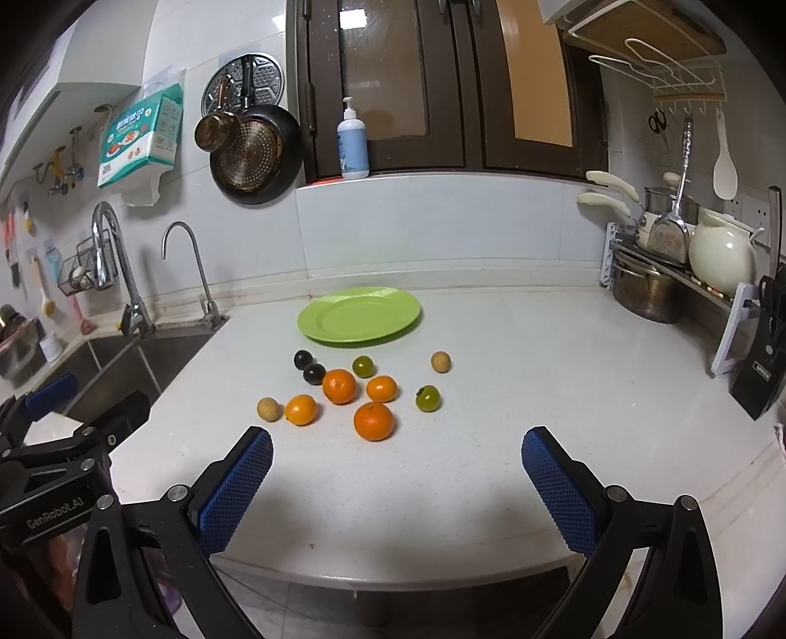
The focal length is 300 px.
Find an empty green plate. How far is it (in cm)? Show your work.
Pixel: (358, 314)
Endpoints: (297, 326), (421, 306)
Size in the image = sqrt((421 - 297)**2 + (326 - 306)**2) = 126 px
Actual size ~ 21.8 cm
Distance from the camera = focal length * actual size / size in the image = 300 * 21.8 / 126 = 51.9 cm
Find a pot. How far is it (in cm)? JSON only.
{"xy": [643, 292], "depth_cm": 45.9}
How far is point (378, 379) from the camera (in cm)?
34.4
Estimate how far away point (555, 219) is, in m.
0.573
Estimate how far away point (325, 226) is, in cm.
59.5
